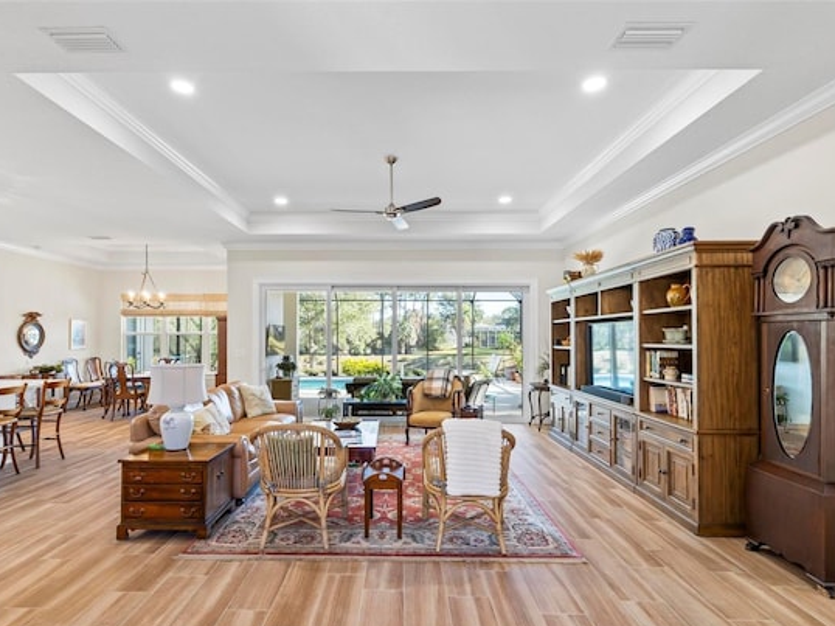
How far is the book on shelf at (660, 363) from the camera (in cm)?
453.9
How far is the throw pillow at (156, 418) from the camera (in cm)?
433.8
